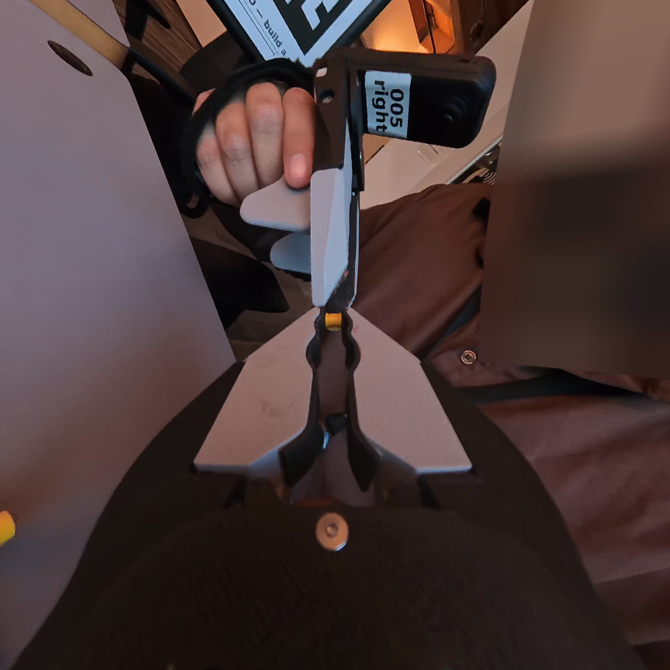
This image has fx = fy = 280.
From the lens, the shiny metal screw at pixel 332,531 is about 5.3 cm away.
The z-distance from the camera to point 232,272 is 37.5 cm.
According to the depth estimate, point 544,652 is 3.8 cm from the camera.
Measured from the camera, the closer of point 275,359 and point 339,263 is point 275,359.
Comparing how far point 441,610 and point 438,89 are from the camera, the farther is point 438,89.
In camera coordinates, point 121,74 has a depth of 35.9 cm.
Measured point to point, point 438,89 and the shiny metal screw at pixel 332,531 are 22.9 cm apart.
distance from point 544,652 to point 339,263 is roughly 12.8 cm
